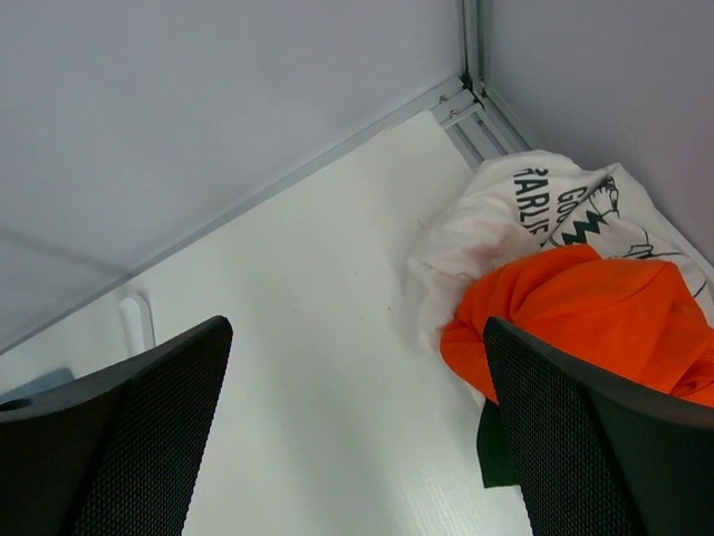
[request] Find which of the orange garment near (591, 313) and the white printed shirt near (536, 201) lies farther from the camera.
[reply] The white printed shirt.
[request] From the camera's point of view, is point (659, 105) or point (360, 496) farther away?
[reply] Point (360, 496).
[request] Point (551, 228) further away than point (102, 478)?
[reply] Yes.
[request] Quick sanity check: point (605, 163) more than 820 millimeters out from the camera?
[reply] No.
